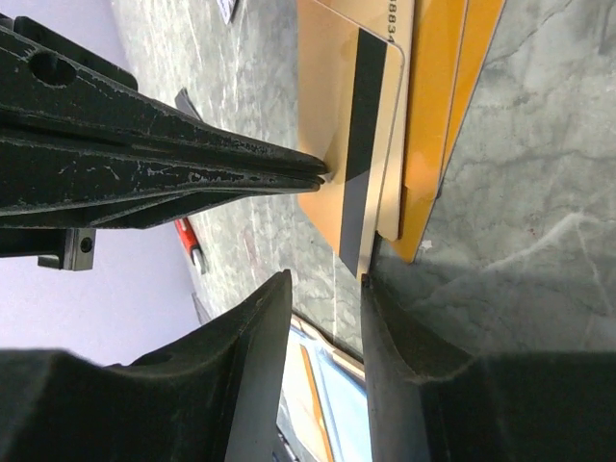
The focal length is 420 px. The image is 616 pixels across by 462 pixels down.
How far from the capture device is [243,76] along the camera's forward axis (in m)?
0.213

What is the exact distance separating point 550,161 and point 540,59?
0.018m

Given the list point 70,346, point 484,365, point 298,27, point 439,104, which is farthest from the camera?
point 70,346

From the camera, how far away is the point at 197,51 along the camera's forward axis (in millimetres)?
277

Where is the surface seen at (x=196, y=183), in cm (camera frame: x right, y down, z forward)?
(-3.2, -1.4, 12.5)

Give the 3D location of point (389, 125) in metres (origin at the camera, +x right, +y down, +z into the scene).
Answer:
(0.022, -0.028, 0.109)

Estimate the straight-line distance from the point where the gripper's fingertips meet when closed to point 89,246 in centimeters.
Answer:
9.3

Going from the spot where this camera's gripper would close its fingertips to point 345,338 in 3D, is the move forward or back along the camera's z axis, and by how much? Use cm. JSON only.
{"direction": "forward", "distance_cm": 4.1}

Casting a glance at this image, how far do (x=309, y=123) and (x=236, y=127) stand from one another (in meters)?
0.105

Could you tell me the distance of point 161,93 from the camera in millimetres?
478

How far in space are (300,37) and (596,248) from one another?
0.115 metres

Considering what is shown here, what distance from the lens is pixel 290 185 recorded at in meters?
0.138

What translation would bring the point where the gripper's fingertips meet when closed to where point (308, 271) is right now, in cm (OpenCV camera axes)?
(-0.6, 0.2, 6.0)

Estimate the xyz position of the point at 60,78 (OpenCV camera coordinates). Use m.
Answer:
(-0.061, -0.038, 0.108)

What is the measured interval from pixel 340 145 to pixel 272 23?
2.51 inches

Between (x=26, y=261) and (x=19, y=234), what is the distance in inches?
26.82

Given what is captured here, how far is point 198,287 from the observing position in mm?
725

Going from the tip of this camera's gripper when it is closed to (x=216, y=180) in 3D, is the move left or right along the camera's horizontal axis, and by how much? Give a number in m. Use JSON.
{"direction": "left", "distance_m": 0.033}

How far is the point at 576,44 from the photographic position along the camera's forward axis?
0.208 feet

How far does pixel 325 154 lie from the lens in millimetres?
149

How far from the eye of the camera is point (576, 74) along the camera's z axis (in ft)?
0.212

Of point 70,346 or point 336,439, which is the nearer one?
point 336,439

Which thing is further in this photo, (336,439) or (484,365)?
(336,439)

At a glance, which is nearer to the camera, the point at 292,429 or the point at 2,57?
the point at 2,57

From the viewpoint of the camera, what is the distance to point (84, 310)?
30.52 inches

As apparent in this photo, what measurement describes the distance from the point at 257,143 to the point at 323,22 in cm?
4.2

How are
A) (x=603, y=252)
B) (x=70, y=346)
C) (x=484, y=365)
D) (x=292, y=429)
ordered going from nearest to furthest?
1. (x=484, y=365)
2. (x=603, y=252)
3. (x=292, y=429)
4. (x=70, y=346)
